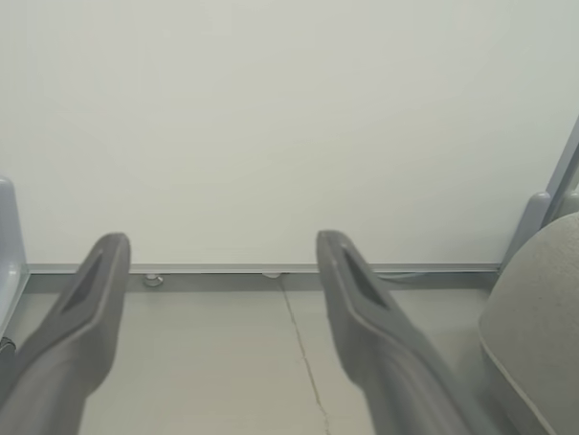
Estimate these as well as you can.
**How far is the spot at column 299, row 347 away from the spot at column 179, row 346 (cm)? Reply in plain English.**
The estimated distance from the spot at column 179, row 346 to the spot at column 299, row 347 is 19.1cm.

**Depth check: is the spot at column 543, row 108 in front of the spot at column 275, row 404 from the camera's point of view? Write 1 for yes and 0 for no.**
0

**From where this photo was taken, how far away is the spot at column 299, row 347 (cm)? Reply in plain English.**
Along the camera's viewing axis, the spot at column 299, row 347 is 77.6cm out.

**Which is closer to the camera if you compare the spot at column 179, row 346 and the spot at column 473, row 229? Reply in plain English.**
Between the spot at column 179, row 346 and the spot at column 473, row 229, the one closer to the camera is the spot at column 179, row 346.

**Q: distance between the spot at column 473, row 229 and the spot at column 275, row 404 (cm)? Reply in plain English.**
The spot at column 275, row 404 lies at a distance from the spot at column 473, row 229 of about 50.1cm.

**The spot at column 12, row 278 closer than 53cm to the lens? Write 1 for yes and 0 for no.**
0

